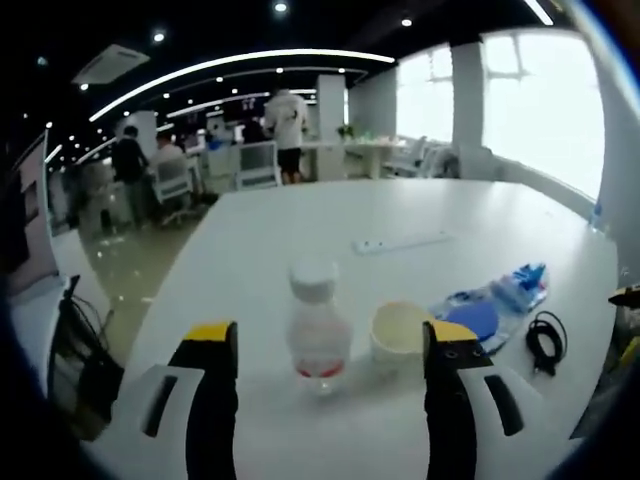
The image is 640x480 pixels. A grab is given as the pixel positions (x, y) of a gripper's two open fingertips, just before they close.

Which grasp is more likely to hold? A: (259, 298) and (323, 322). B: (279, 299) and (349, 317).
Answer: B

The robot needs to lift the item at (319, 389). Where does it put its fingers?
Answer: [[279, 314], [353, 308]]

